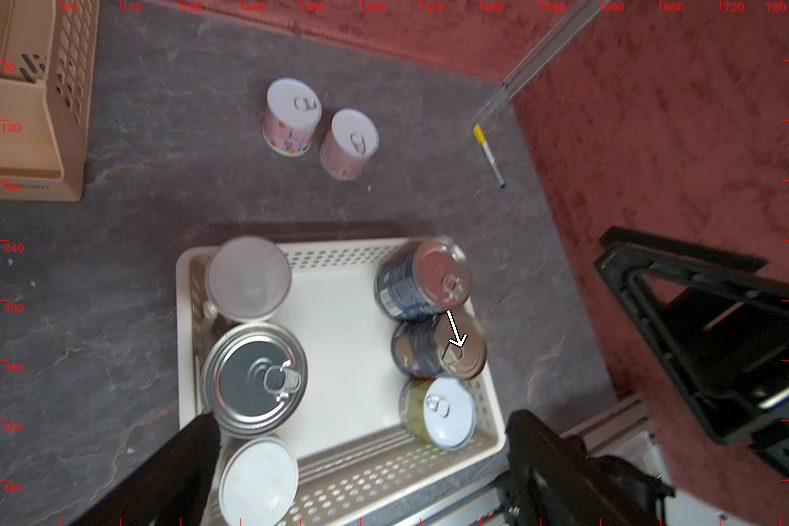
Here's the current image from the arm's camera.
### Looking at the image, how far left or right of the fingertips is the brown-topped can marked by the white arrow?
Around 11.4 centimetres to the right.

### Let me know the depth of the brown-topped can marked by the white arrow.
34.9 centimetres, roughly.

